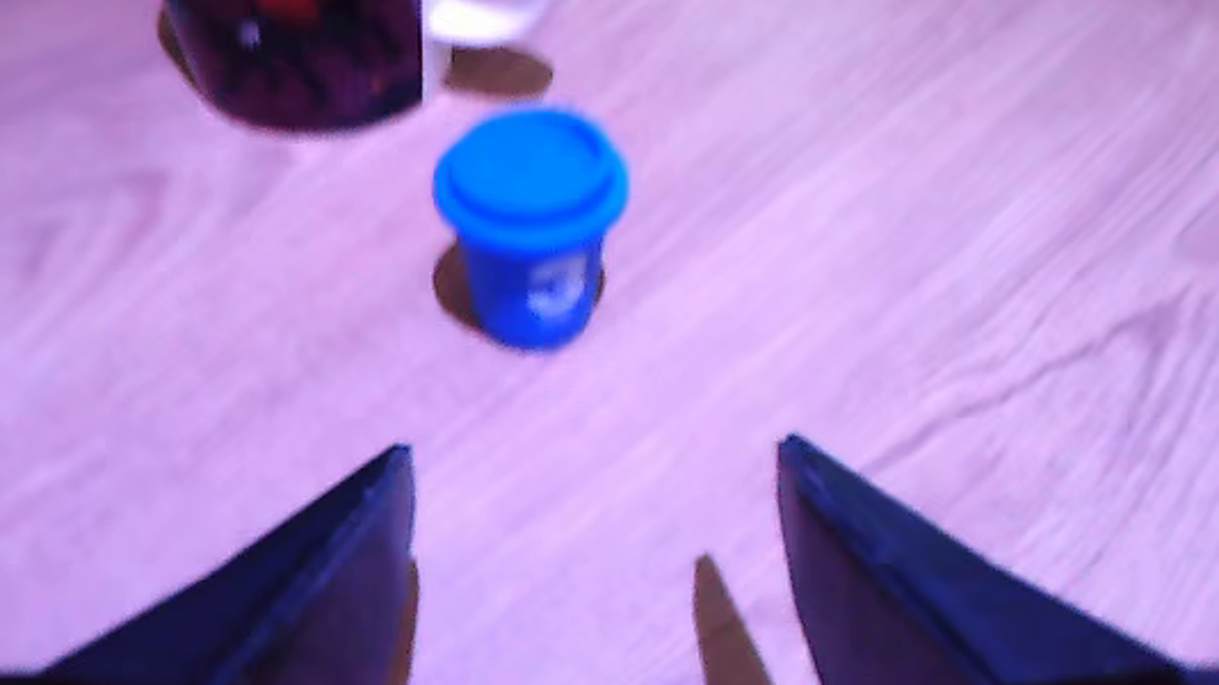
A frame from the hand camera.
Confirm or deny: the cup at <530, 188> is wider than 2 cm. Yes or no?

Yes.

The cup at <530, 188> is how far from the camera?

18.7 cm.

